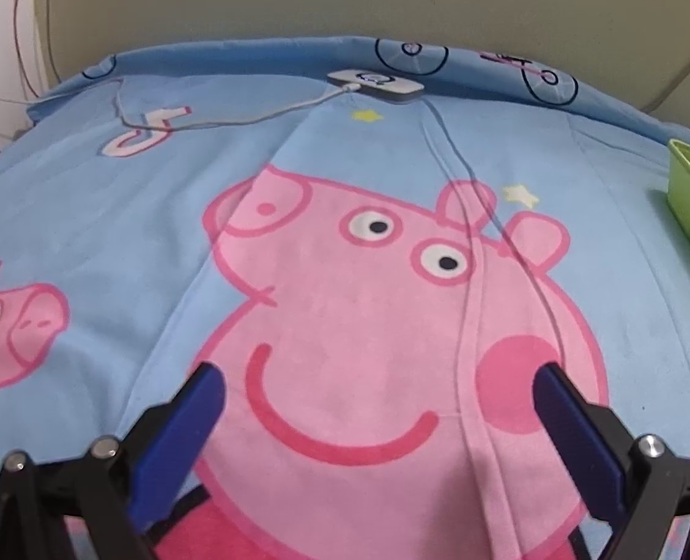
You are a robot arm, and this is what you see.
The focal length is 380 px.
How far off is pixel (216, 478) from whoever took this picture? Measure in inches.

4.5 inches.

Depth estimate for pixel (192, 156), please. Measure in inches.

10.1 inches.

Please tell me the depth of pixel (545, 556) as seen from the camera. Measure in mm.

90 millimetres.

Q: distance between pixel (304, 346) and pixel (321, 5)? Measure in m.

0.381 metres.

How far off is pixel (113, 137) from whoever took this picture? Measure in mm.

291 millimetres.

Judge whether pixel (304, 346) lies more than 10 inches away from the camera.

Nope.

